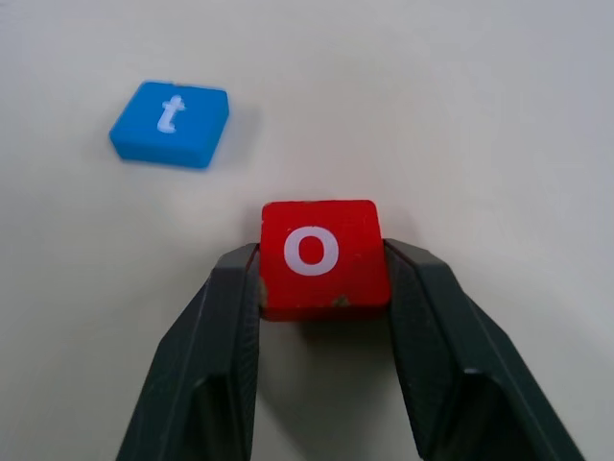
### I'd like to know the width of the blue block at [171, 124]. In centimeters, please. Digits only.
3.2

